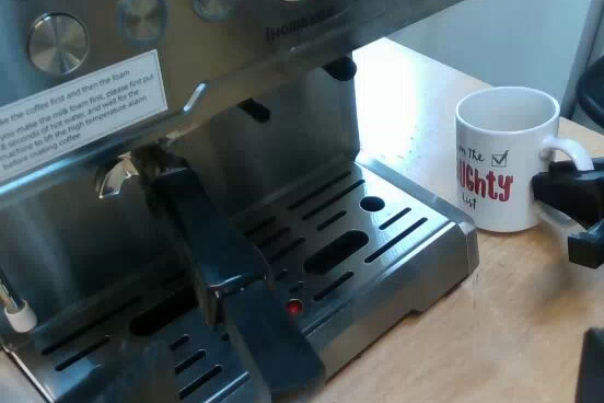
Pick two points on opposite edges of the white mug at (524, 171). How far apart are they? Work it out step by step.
True size ~ 11.6 cm
Endpoints: (524, 88), (524, 229)
Size in pixels = 229 - 88 = 141 px
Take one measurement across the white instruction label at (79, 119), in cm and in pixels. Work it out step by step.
True size ~ 2.2 cm
Endpoints: (65, 83), (88, 142)
Size in pixels = sqrt((88 - 65)**2 + (142 - 83)**2) = 63 px
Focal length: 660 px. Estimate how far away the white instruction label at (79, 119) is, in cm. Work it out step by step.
Depth = focal length * true size / size in pixels = 660 * 2.2 / 63 = 23.0 cm
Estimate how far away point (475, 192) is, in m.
0.538
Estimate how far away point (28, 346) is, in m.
0.381
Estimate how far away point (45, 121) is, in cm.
21.2
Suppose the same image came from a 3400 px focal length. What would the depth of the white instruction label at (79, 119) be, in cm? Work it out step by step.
Depth = focal length * true size / size in pixels = 3400 * 2.2 / 63 = 118.7 cm
